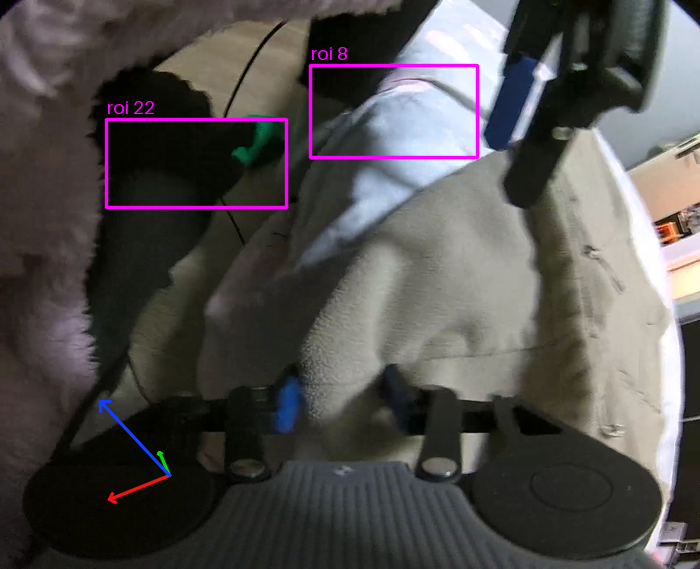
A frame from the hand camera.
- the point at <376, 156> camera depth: 21.5 cm
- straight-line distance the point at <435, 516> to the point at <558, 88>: 13.7 cm
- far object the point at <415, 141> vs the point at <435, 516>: The point at <415, 141>
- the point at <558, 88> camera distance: 8.5 cm
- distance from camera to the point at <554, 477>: 4.6 cm
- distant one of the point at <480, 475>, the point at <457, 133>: The point at <457, 133>
